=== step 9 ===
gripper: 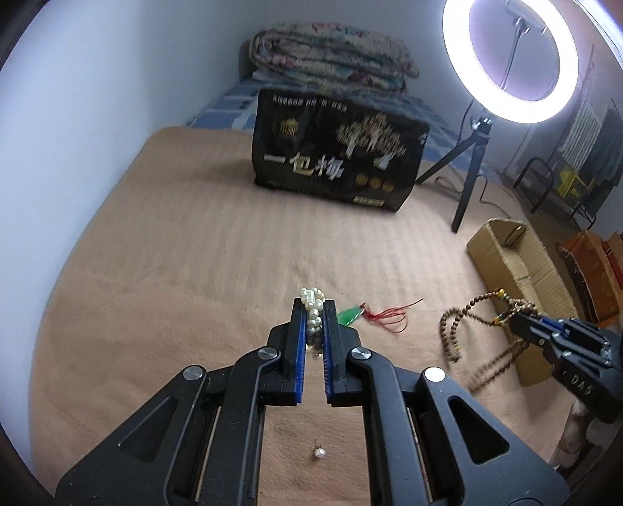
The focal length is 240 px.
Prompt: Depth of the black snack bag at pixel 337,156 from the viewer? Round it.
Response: Roughly 31 centimetres.

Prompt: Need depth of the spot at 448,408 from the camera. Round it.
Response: Somewhere near 4 centimetres.

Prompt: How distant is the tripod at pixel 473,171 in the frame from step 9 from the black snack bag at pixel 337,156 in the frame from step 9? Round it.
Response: My estimate is 24 centimetres.

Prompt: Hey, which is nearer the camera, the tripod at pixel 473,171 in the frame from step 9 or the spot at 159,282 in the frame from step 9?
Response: The spot at 159,282 in the frame from step 9 is the nearer one.

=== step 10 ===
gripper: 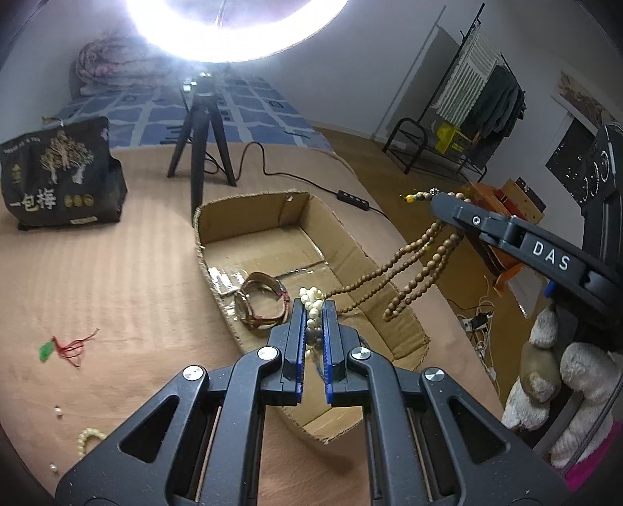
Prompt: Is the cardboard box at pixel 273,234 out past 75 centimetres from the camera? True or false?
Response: False

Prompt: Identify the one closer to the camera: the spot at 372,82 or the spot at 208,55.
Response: The spot at 208,55 is nearer the lens.

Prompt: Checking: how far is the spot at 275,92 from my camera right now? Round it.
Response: Its depth is about 99 centimetres.

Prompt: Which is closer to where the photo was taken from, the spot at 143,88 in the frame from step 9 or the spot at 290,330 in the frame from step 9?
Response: I'd say the spot at 290,330 in the frame from step 9.

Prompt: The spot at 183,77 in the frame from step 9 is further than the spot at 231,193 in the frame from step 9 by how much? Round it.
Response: 10 centimetres.

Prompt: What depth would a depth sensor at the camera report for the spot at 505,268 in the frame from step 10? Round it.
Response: Roughly 114 centimetres.

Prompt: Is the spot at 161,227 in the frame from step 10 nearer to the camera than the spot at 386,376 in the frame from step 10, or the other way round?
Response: The spot at 386,376 in the frame from step 10 sits closer.

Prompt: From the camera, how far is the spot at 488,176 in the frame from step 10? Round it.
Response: It's roughly 228 centimetres from the lens.

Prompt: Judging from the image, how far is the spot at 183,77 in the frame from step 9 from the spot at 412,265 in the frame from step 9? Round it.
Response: That's roughly 65 centimetres.

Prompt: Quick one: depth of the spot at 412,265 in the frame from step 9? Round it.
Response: Looks like 30 centimetres.

